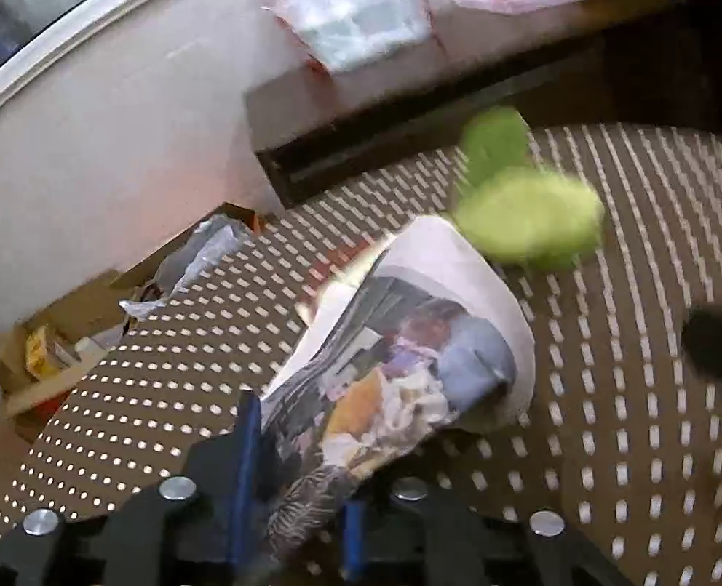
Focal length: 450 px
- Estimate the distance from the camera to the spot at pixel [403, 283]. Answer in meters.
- approximately 0.119 m
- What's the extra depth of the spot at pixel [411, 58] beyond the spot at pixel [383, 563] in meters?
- approximately 0.584 m
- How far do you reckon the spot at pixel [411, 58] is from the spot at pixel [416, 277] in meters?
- approximately 0.651 m
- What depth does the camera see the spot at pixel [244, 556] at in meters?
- approximately 0.067 m
